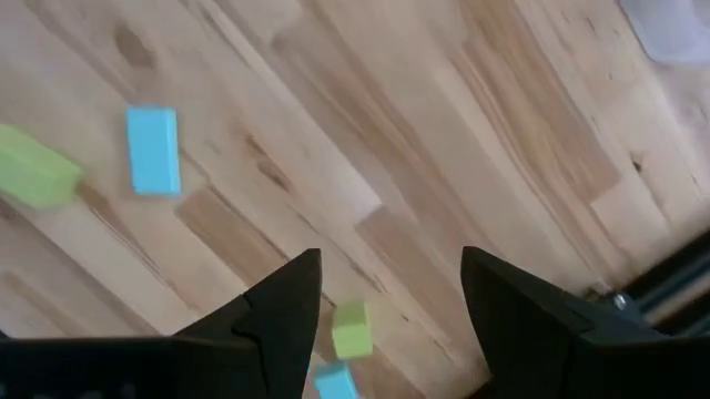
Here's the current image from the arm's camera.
If a card slides sideways across the lens and the light blue block at pixel column 151, row 121 is still visible after the small lime green cube at pixel column 351, row 320 is hidden, which side did the card come from, left or right? right
An arrow drawn on the photo from the light blue block at pixel column 151, row 121 to the small lime green cube at pixel column 351, row 320 points which way horizontally, left or right? right
